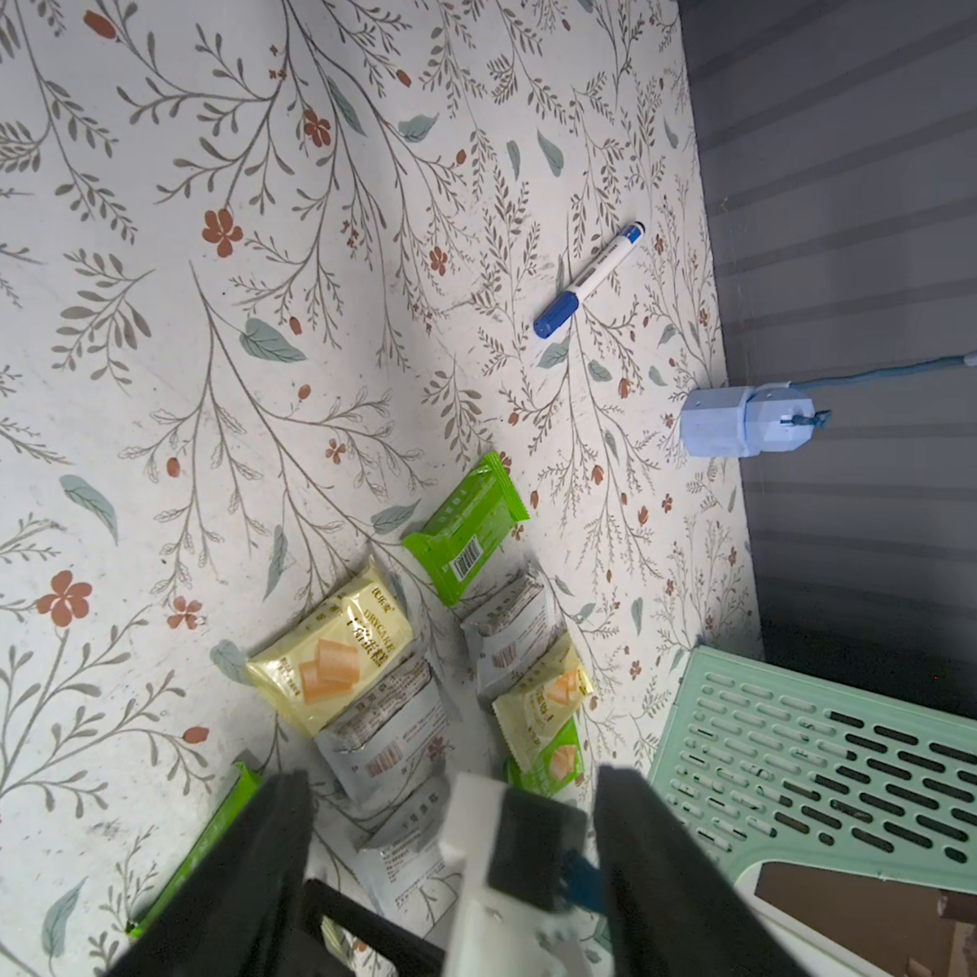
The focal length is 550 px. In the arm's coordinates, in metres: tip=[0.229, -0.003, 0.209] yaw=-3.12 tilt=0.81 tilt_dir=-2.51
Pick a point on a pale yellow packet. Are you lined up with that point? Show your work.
Pale yellow packet: at (335, 653)
Going straight down, the gripper lands at: (158, 596)
Gap right in the picture ≈ 0.076 m
Gap up in the picture ≈ -0.036 m
Picture right, in the arm's axes = (cos(yaw), sin(yaw)) = (cos(-3.12), sin(-3.12)) = (-1.000, -0.022)
Picture up, in the arm's axes = (-sin(yaw), cos(yaw)) = (0.022, -1.000)
Move = gap right × picture right + gap up × picture up = 0.076 × (-1.000, -0.022) + (-0.036) × (0.022, -1.000) = (-0.077, 0.034) m
New position = tip + move = (0.229, -0.003) + (-0.077, 0.034) = (0.152, 0.031) m
Length of the move = √((-0.077)² + 0.034²) = 0.084 m
Lined up (within 0.02 m)? 0.084 ≥ 0.02, so no
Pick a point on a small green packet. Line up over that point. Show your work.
Small green packet: at (557, 768)
Going straight down, the gripper lands at: (158, 596)
Gap right in the picture ≈ 0.255 m
Gap up in the picture ≈ -0.154 m
Picture right, in the arm's axes = (cos(yaw), sin(yaw)) = (cos(-3.12), sin(-3.12)) = (-1.000, -0.022)
Picture up, in the arm's axes = (-sin(yaw), cos(yaw)) = (0.022, -1.000)
Move = gap right × picture right + gap up × picture up = 0.255 × (-1.000, -0.022) + (-0.154) × (0.022, -1.000) = (-0.258, 0.148) m
New position = tip + move = (0.229, -0.003) + (-0.258, 0.148) = (-0.029, 0.145) m
Length of the move = √((-0.258)² + 0.148²) = 0.297 m
Lined up before moving (within 0.02 m)? 0.297 ≥ 0.02, so no
